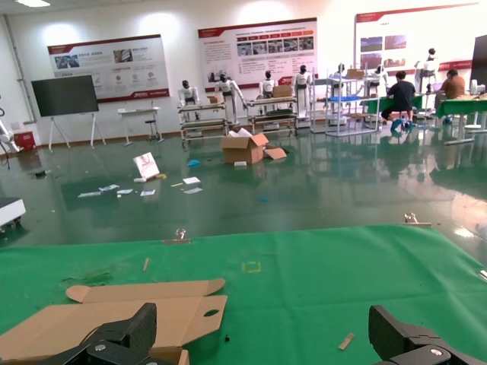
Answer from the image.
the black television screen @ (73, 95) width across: 31.8 inches.
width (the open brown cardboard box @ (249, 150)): 14.1 inches.
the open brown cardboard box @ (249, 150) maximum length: 23.0 inches.
